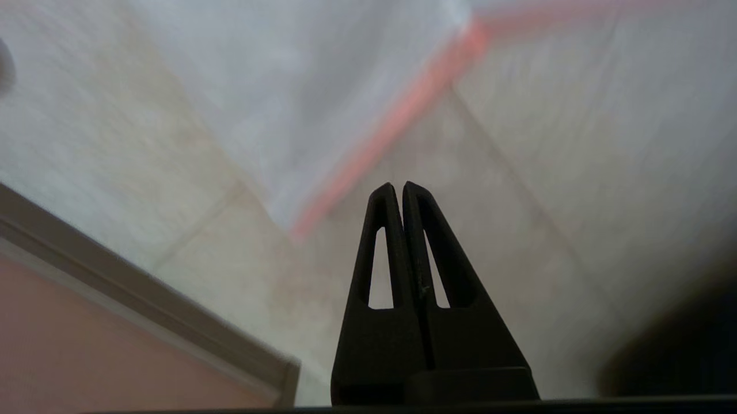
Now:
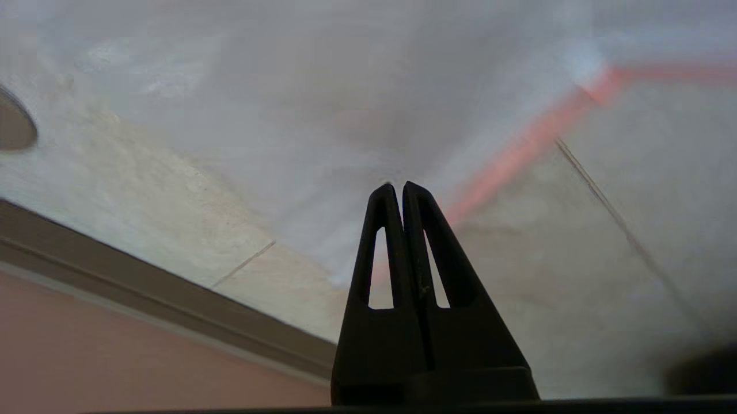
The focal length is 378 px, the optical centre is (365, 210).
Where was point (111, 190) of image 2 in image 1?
[66, 143]
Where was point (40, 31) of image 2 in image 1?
out of view
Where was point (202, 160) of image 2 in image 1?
[160, 114]
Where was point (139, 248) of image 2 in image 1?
[81, 214]
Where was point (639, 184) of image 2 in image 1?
[532, 147]
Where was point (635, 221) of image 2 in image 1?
[537, 188]
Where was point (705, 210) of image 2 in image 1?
[588, 177]
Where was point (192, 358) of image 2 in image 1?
[117, 326]
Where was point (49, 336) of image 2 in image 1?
out of view
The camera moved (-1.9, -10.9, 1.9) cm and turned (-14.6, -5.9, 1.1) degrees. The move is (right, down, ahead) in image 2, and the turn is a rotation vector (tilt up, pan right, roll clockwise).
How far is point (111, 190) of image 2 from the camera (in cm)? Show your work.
Match in image 1: (66, 143)
Lens distortion: small
Without the rotation = (66, 143) rotated by (14.6, 5.9, -1.1) degrees = (103, 52)
Disparity in y = 52 - 190 = -138 px
Pixels from centre = 52 - 210 = -158 px
Depth = (focal length × move down - pixels from centre × move ahead) / disparity = (378 × (-10.9) - (-158) × 1.9) / (-138) = (-4120.2 - (-300.2)) / (-138) = -3820 / (-138) = 27.7 cm
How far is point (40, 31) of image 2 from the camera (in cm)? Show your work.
Match in image 1: out of view, so can't triangulate
Depth by eye ≈ 20.3 cm
